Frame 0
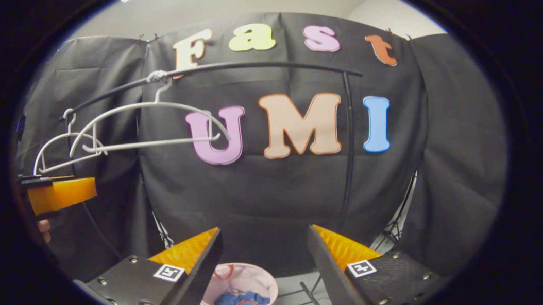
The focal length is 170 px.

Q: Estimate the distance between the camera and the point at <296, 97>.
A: 68.1 centimetres
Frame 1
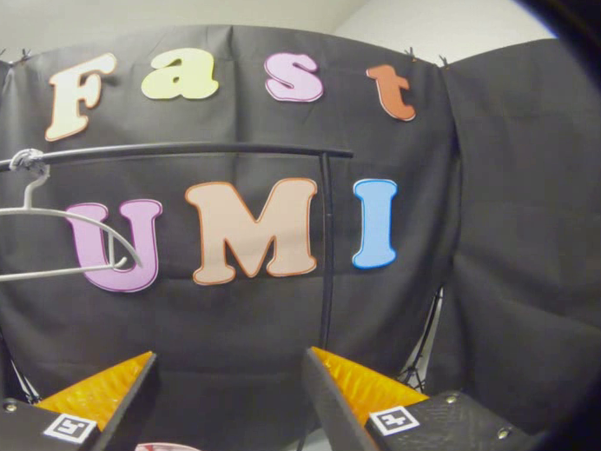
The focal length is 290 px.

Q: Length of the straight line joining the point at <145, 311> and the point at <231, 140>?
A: 61.1 centimetres
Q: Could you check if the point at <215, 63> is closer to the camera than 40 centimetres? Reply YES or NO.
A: NO
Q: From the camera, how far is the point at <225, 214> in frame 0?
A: 76.7 centimetres
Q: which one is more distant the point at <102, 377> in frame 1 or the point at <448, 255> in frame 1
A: The point at <448, 255> in frame 1
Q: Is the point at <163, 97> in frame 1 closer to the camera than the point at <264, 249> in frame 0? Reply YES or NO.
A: YES
